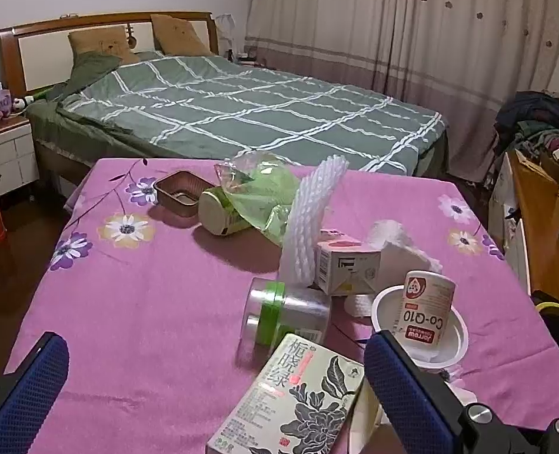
Which is further off, the spot at (92, 124) or the spot at (35, 179)? Answer in a sentence.
Answer: The spot at (35, 179) is farther.
Depth estimate for the spot at (233, 82), please. I need it in feet. Tell me briefly.
Answer: Looks like 7.2 feet.
Which is closer: the spot at (55, 66), the spot at (123, 34)? Answer in a sentence.
Answer: Pretty sure it's the spot at (55, 66).
is the camera less than 3.9 feet away from the spot at (148, 29)
(Y/N)
Answer: N
distance from camera to the spot at (133, 47), in feet? Tell me briefly.
Answer: 7.4 feet, roughly.
How much distance lies between the spot at (123, 34) and the spot at (233, 82), point to point, in feet? Tell me briefly.
Answer: Looks like 2.8 feet.
